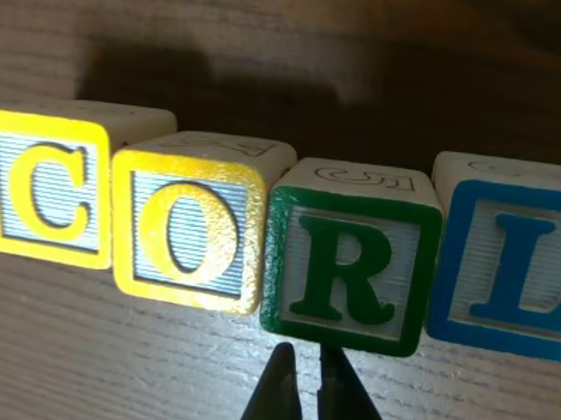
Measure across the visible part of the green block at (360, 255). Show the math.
Real size ≈ 2.9 cm
Edges: (266, 239), (433, 268)
Size in the image = √((433 − 266)² + (268 − 239)²) = 169 px
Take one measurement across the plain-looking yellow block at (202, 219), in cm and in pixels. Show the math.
Real size ≈ 2.9 cm
Edges: (115, 207), (264, 228)
Size in the image = √((264 − 115)² + (228 − 207)²) = 150 px
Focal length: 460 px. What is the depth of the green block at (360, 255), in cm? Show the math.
Distance from the camera = focal length × real size / size in the image = 460 × 2.9 / 169 = 7.9 cm
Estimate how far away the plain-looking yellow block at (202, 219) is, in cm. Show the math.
Distance from the camera = focal length × real size / size in the image = 460 × 2.9 / 150 = 8.9 cm
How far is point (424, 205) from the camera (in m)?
0.074
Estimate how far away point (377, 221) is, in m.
0.075
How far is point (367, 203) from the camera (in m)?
0.075
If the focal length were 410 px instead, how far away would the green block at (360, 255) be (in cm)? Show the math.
Distance from the camera = focal length × real size / size in the image = 410 × 2.9 / 169 = 7.0 cm
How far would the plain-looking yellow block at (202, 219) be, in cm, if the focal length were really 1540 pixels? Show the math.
Distance from the camera = focal length × real size / size in the image = 1540 × 2.9 / 150 = 29.8 cm
